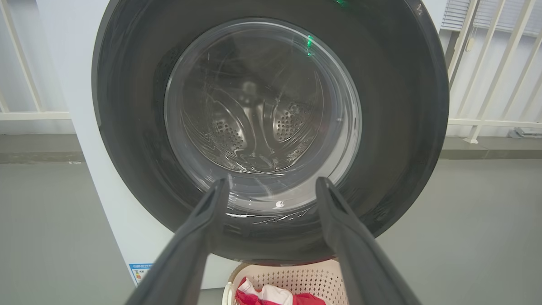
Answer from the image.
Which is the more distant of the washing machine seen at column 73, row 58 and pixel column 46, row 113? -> Pixel column 46, row 113
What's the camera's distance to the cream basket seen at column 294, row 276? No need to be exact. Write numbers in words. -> Five hundred sixty-two millimetres
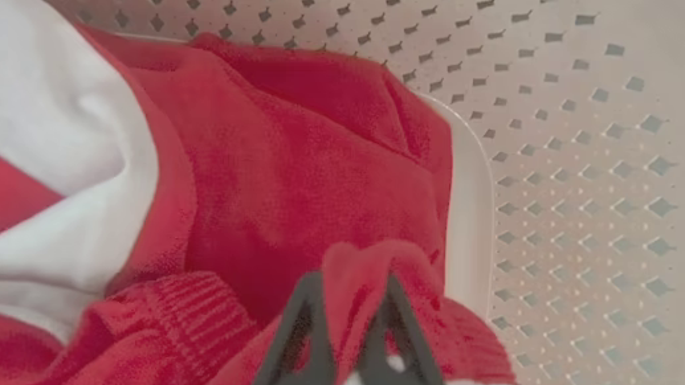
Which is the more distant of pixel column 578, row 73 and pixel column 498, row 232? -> Pixel column 498, row 232
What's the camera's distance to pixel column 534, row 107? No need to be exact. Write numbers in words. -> Two hundred four millimetres
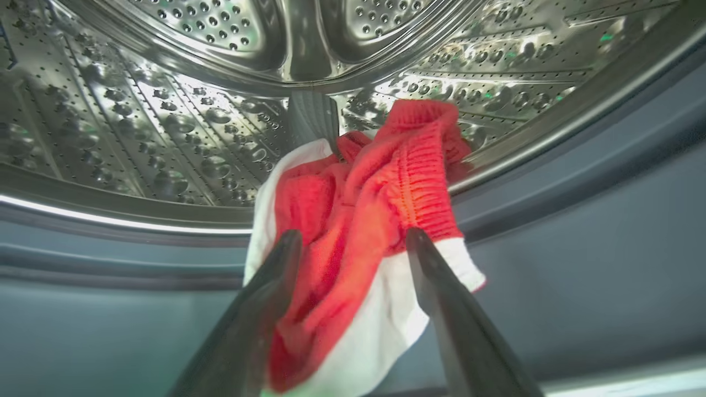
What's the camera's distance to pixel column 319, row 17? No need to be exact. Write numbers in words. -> Three hundred thirty millimetres
